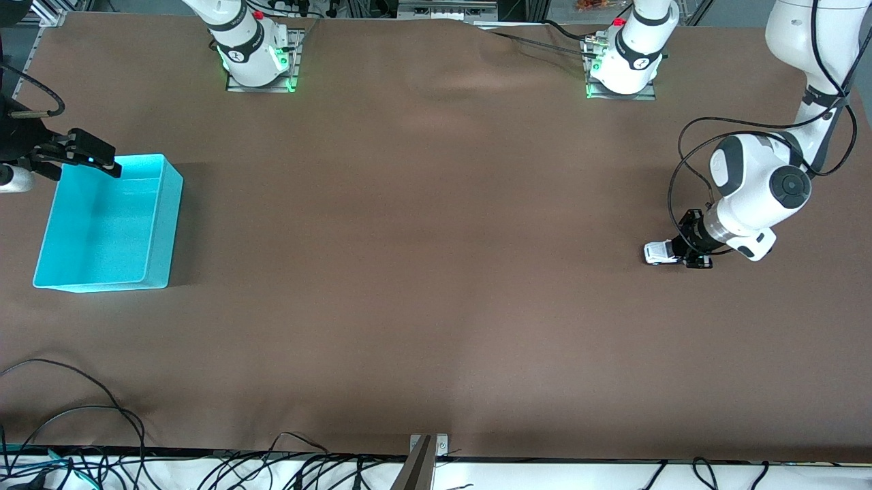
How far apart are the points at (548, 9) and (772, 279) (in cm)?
155.7
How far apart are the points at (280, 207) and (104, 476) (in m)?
0.688
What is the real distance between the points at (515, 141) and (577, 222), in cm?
27.3
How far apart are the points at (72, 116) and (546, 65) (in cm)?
133.3
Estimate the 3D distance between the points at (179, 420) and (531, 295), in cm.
84.0
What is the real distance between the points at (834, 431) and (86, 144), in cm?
149.9
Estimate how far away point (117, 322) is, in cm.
104.6
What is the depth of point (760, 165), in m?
0.747
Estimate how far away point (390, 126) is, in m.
1.212
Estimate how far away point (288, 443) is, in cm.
95.9
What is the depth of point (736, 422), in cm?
97.8
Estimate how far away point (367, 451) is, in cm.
95.4
